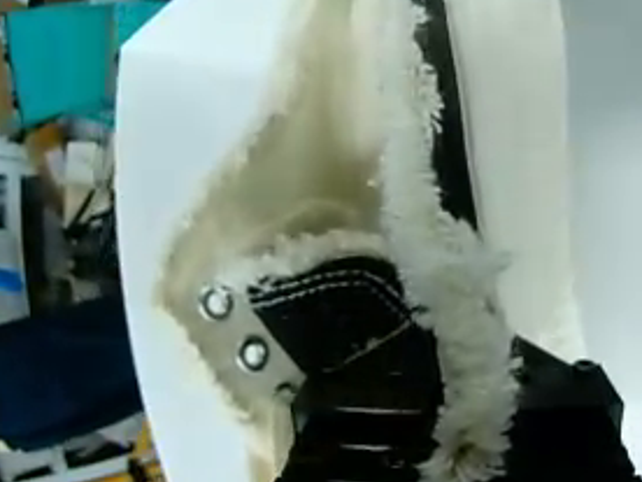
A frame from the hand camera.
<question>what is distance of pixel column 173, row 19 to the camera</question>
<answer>approx. 0.25 metres</answer>
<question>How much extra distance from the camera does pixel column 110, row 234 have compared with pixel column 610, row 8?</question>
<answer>approx. 1.24 metres</answer>
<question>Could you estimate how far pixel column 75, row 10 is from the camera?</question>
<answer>approx. 1.34 metres</answer>
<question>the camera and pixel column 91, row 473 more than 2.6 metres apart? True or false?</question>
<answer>false</answer>
